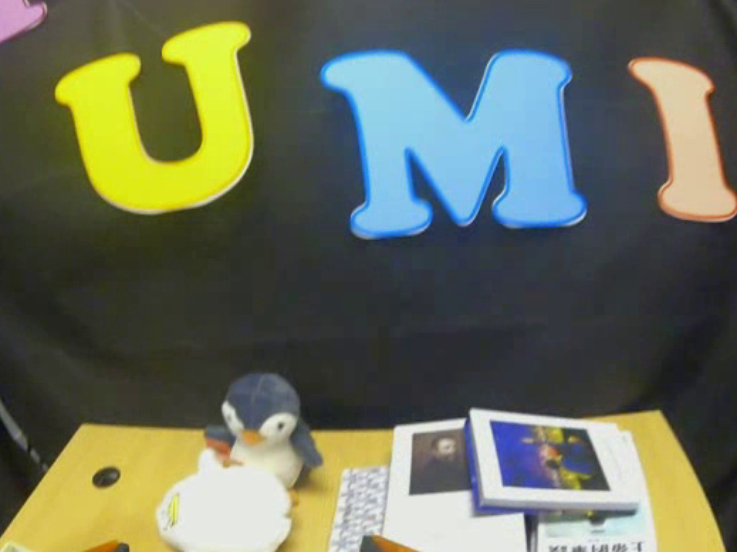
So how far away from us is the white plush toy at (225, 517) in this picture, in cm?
Approximately 46.1 centimetres.
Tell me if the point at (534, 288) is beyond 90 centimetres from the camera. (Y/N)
N
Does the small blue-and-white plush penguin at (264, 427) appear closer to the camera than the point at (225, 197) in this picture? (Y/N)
Y
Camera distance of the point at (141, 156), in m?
Looks like 0.642 metres.
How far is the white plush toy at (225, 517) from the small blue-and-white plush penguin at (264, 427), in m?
Roughly 0.138 metres in a straight line.
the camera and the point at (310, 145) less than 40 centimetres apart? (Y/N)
N
